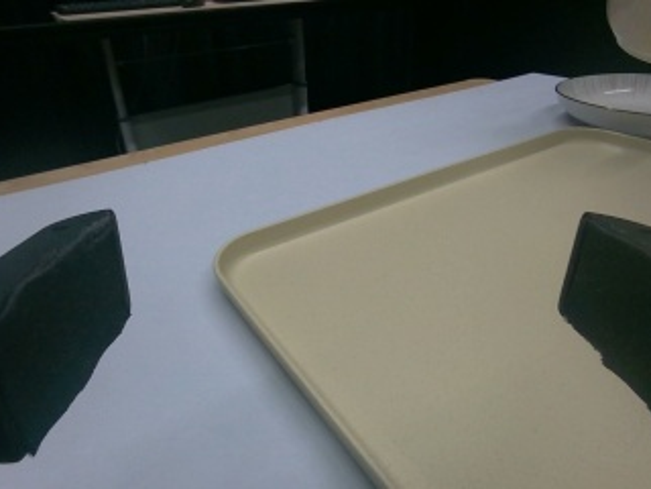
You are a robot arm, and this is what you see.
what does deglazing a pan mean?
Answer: Adding liquid to loosen browned bits
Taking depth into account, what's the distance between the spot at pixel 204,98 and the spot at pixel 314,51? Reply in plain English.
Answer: Roughly 478 mm.
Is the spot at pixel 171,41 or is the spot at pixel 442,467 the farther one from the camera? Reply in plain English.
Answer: the spot at pixel 171,41
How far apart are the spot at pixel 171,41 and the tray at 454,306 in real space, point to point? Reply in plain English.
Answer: ~1712 mm
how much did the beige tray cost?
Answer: I can't tell the tray's price from the photo.
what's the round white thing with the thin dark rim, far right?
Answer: It looks like a shallow white dish or plate.
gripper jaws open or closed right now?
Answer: The jaws are open, with a wide gap between them.
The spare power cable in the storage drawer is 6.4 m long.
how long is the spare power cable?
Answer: The spare power cable is 6.4 m long.
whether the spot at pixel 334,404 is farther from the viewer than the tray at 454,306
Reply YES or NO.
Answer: NO
